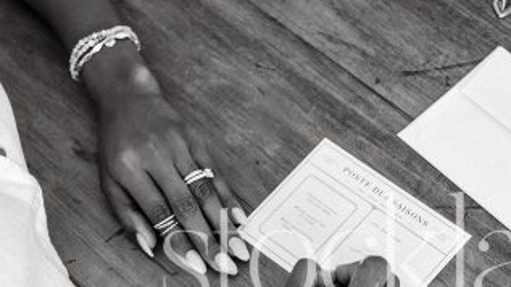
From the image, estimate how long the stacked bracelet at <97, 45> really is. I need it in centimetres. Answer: 6.0cm.
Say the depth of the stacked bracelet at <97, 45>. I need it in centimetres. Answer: Close to 129.2cm.
